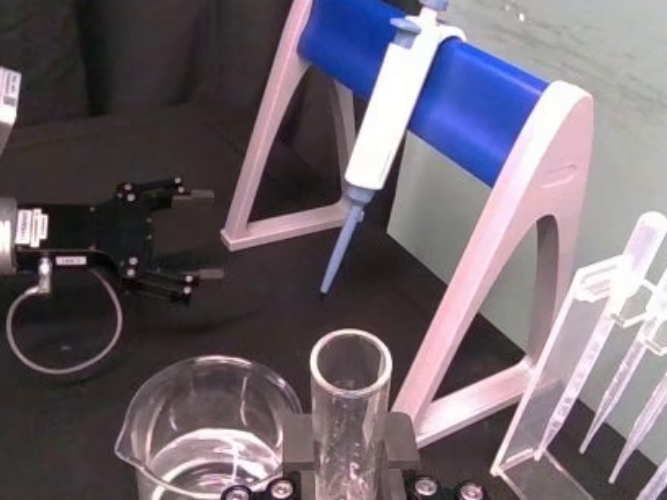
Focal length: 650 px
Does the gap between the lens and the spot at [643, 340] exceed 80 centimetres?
no

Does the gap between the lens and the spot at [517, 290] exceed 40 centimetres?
yes

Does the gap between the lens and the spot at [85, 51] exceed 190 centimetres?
no

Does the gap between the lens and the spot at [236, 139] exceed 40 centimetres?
yes

